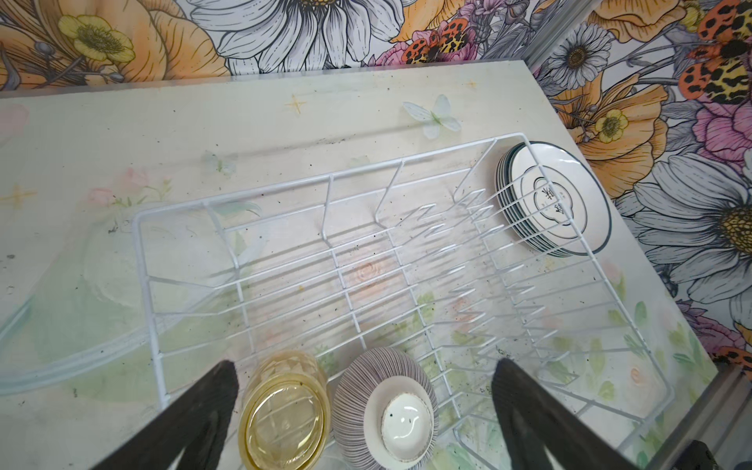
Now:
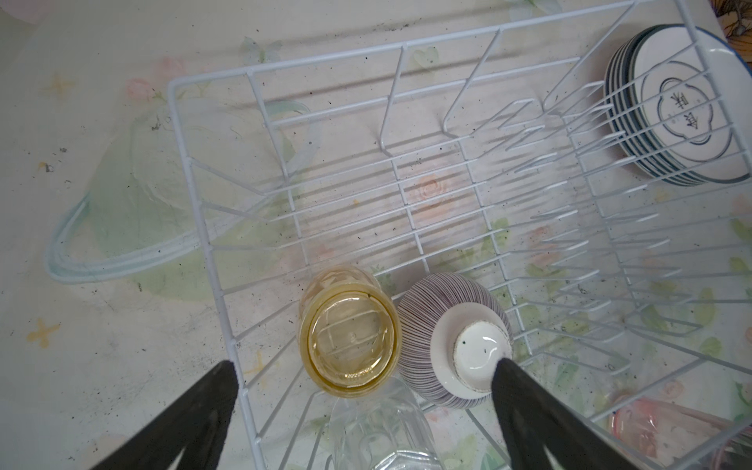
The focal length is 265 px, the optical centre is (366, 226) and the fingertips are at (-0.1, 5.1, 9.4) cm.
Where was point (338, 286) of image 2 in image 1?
[274, 378]
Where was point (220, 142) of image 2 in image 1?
[176, 241]
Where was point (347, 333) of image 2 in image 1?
[282, 421]
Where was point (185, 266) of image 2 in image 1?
[128, 364]
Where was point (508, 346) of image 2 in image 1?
[428, 413]
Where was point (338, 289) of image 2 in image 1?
[274, 381]
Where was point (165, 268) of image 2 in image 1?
[106, 369]
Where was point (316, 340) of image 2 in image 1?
[254, 431]
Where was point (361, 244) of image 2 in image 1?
[306, 327]
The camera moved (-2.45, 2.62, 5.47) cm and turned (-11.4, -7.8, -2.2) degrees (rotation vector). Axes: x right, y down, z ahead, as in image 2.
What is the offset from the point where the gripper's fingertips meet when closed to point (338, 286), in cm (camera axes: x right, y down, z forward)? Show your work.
In image 1: (274, 378)
Lens distortion: small
With the camera's turn undone = (274, 378) rotated by (11.4, 7.8, 2.2) degrees = (315, 308)
Parallax in x = 315 - 338 = -23 px
Pixels from centre = 315 - 366 = -51 px
Depth = (focal length * move right - pixels from centre * move ahead) / parallax = (265 * (-2.45) - (-51) * 5.47) / (-23) = (-649.25 - (-278.97)) / (-23) = -370.28 / (-23) = 16.1 cm
Right of the camera: about -1.7 cm
Down from the camera: about 3.4 cm
Offset = (right, down, depth) - fingertips = (-1.7, 3.4, 16.1) - (-0.1, 5.1, 9.4) = (-1.6, -1.7, 6.7) cm
If I closed now, would that point be between the fingertips? no
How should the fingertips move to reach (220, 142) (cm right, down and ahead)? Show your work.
In image 1: (176, 241)
Lens distortion: small, but non-square pixels can throw off triangulation
Depth: about 27.5 cm
Right of the camera: about -15.2 cm
Down from the camera: about -8.1 cm
Offset = (right, down, depth) - fingertips = (-15.2, -8.1, 27.5) - (-0.1, 5.1, 9.4) = (-15.1, -13.2, 18.1) cm
If I closed now, would that point be between the fingertips? no
